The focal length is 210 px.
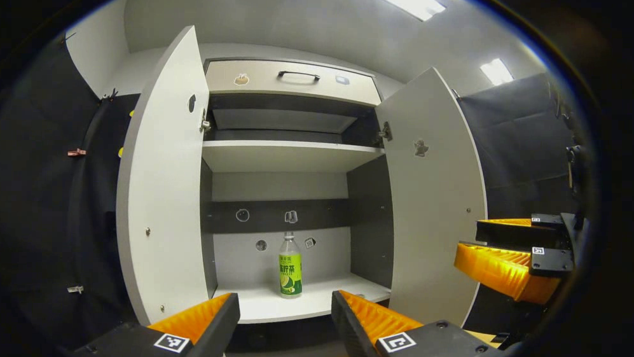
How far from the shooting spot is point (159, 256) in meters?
0.156

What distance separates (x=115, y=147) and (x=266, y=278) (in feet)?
3.135

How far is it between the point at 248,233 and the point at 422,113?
647 millimetres

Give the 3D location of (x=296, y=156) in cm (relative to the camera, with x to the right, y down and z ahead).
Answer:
(-5.6, -7.0, 56.9)

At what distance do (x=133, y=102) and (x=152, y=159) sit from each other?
104.1 cm

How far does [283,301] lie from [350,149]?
50.8 centimetres

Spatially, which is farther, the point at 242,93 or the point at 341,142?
the point at 341,142

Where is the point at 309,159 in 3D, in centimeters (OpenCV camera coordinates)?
(-2.2, -6.5, 60.7)

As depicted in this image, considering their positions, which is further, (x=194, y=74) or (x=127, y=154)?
(x=194, y=74)

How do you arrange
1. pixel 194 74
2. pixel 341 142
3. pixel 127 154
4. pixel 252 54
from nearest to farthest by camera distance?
pixel 127 154 < pixel 194 74 < pixel 341 142 < pixel 252 54

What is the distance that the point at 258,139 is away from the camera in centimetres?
72.8

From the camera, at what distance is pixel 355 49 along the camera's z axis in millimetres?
1866

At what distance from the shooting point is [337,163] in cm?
66.5

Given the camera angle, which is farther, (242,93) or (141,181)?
(242,93)

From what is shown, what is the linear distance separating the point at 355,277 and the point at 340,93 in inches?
27.54

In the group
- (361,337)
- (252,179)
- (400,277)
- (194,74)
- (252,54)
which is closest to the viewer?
(361,337)

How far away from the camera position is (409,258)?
0.433m

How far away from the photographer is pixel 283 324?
56.9 cm

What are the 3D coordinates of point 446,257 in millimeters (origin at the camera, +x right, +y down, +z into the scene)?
(276, 171, 330)

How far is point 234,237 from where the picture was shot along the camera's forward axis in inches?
23.95

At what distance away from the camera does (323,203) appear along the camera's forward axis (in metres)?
0.742

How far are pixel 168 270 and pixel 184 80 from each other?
1.021 ft

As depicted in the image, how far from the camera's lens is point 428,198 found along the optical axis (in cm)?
40.1
